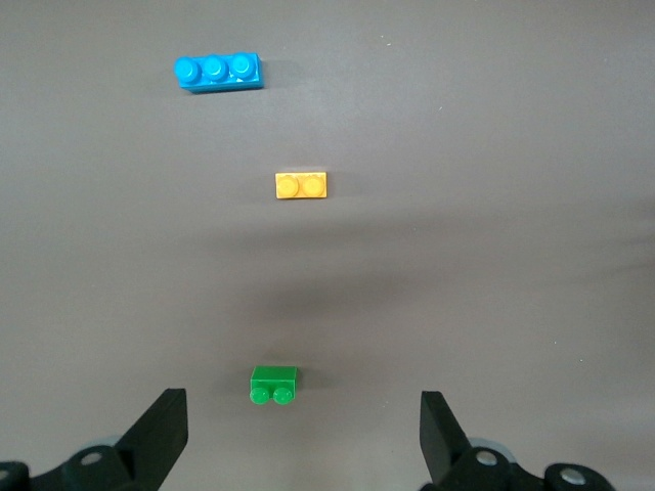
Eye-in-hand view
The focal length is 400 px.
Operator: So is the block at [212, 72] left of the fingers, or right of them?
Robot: left
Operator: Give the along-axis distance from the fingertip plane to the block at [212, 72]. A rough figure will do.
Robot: 0.30 meters from the fingertips.
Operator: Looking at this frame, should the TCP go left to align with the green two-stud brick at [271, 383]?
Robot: yep
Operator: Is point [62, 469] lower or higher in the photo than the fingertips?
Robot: Point [62, 469] is lower in the photo.
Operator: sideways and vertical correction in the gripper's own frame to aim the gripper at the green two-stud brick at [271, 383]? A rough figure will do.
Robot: It's 0.07 meters left and 0.16 meters down.
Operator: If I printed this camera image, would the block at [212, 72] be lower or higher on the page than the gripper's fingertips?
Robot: The block at [212, 72] is higher in the camera image.
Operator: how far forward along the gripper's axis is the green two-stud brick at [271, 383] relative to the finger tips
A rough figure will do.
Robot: Looks like 0.38 meters.
